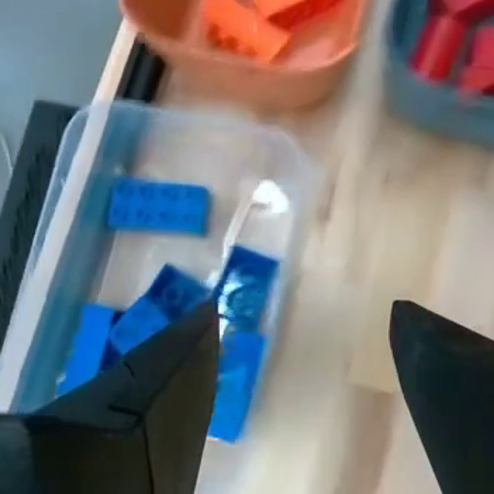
Pulling a string tight with the blue block at (155, 206) as the anchor and the orange block at (244, 34) as the far end, which way does it stretch in the image, left or right? Answer in JSON.
Answer:
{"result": "right"}
To get the blue block at (155, 206) sliding away from the orange block at (244, 34), which side of it do I hit, left or right, camera view? Answer in JSON.
Answer:
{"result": "right"}
